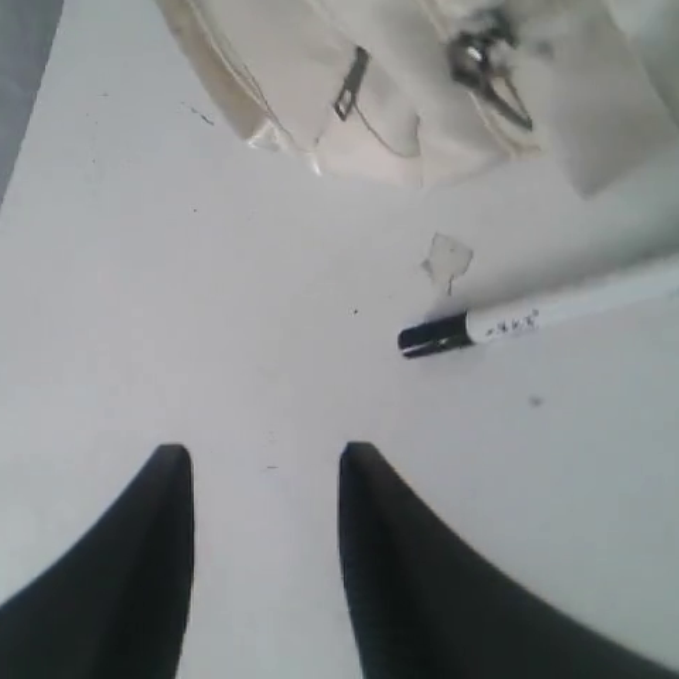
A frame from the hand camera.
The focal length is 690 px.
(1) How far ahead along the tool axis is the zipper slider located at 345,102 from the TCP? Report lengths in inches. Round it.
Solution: 7 inches
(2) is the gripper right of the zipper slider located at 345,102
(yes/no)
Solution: no
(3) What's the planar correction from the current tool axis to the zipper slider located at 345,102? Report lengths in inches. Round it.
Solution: right: 1 inch; up: 2 inches
